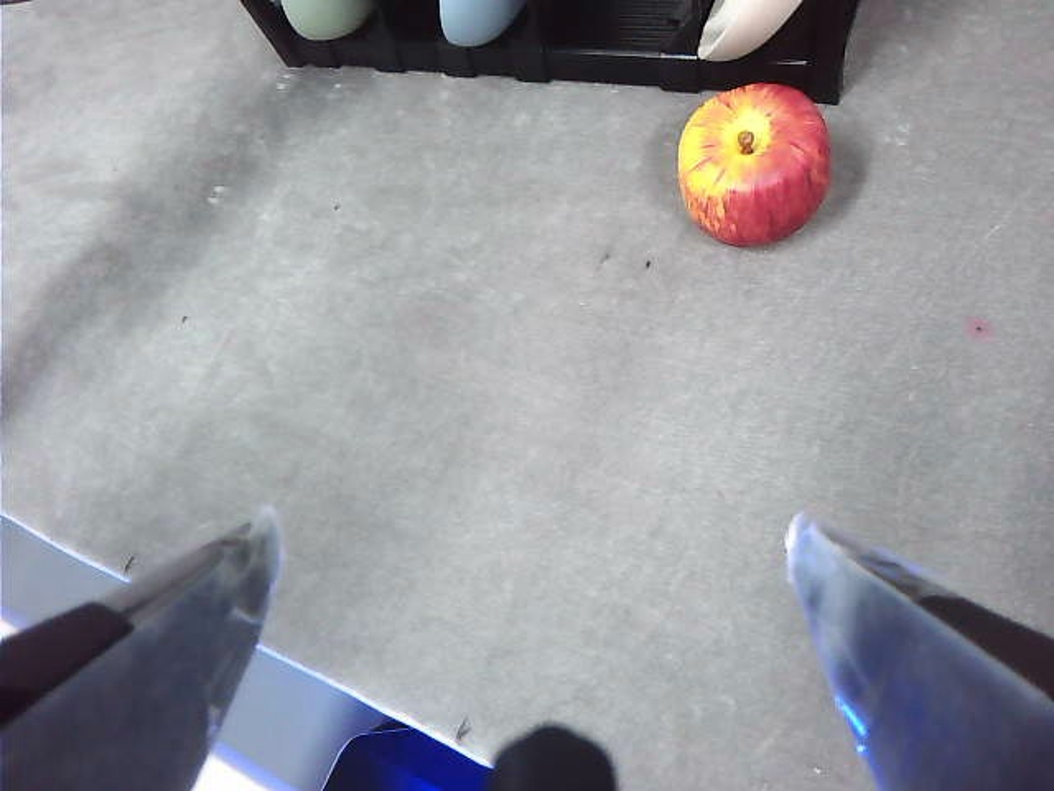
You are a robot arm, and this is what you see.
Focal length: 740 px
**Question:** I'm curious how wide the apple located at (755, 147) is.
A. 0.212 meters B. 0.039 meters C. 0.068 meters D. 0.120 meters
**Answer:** C. 0.068 meters

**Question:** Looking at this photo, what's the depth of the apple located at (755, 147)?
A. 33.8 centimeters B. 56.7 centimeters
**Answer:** A. 33.8 centimeters

